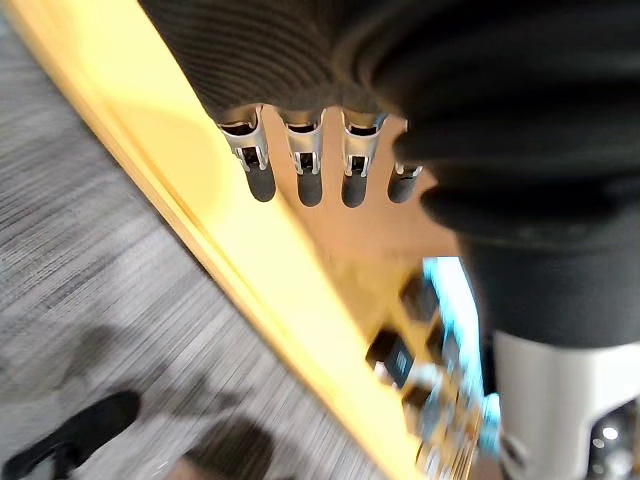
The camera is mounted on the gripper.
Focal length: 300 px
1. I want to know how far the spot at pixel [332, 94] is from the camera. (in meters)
About 0.080 meters.
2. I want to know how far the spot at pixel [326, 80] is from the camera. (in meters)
About 0.074 meters.
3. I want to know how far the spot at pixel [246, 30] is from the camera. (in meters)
About 0.063 meters.
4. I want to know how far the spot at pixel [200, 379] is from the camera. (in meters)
About 0.593 meters.
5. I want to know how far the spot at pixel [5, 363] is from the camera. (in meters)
About 0.414 meters.
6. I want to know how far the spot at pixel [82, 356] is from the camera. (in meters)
About 0.474 meters.
